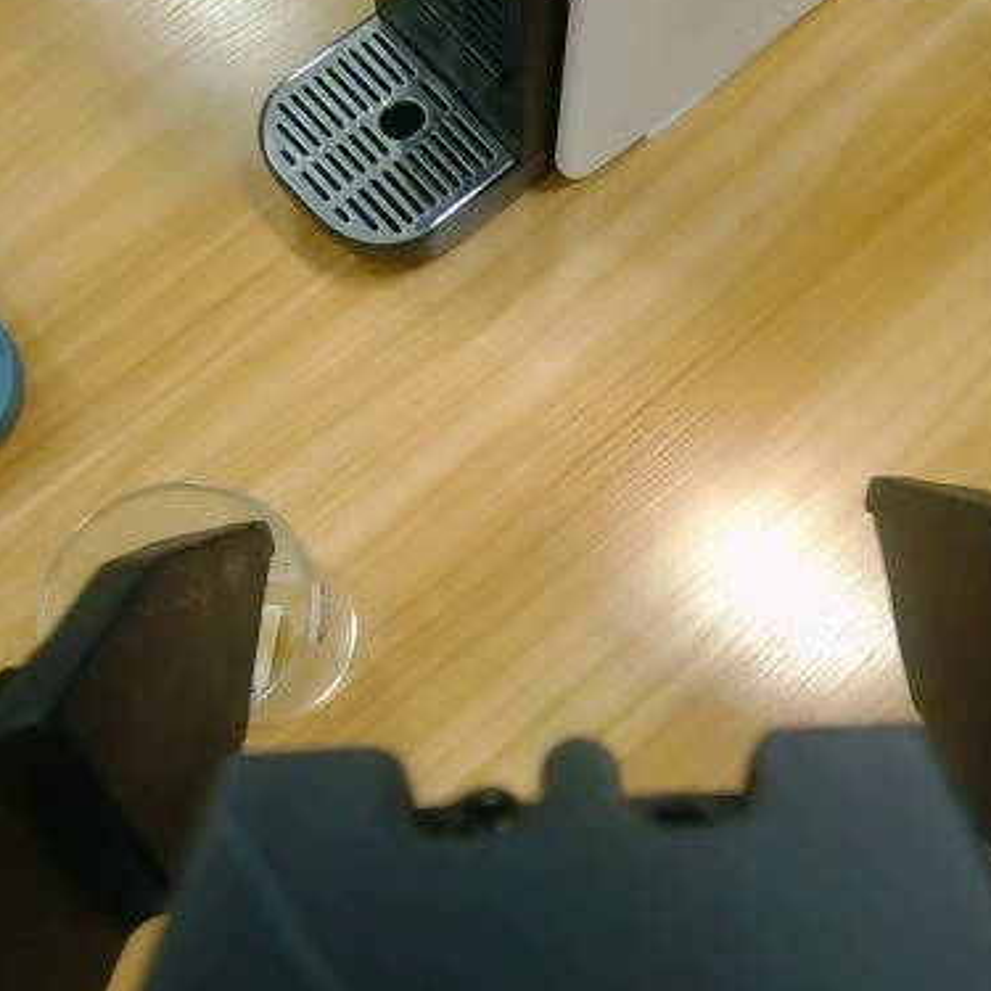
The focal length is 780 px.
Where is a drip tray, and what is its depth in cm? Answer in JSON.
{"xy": [371, 141], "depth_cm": 30.3}
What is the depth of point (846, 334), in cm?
33.4
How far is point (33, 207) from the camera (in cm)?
31.1
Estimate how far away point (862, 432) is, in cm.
32.8
